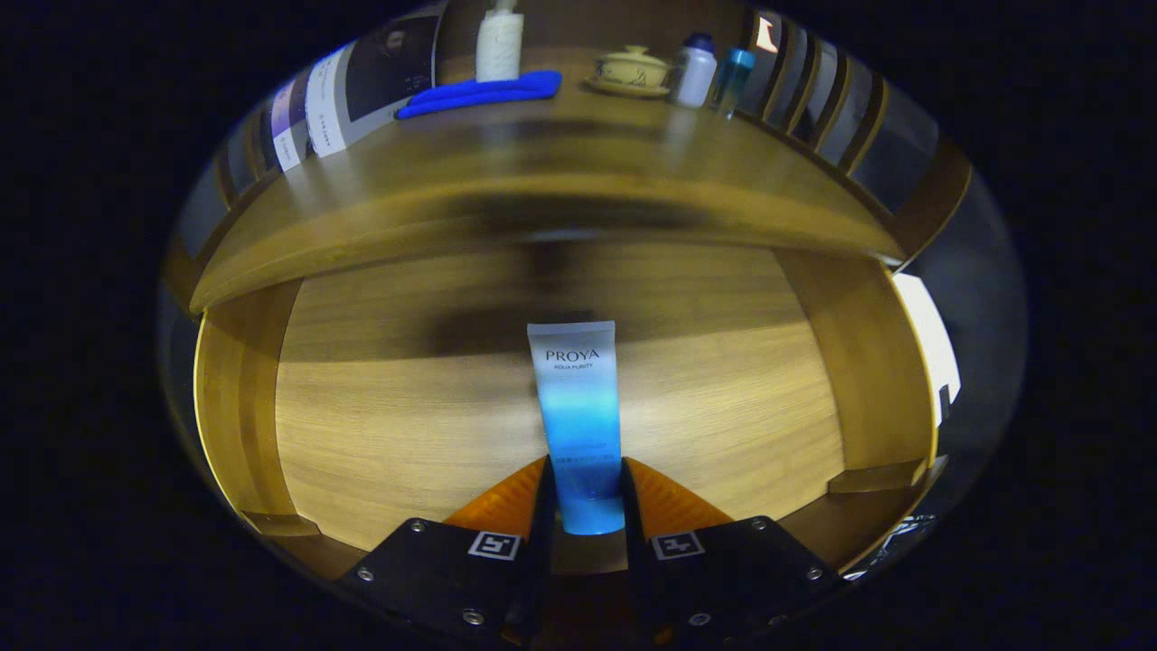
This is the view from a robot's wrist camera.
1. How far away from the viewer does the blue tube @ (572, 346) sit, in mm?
around 116 millimeters
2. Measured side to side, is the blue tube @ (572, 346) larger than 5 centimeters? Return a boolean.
false
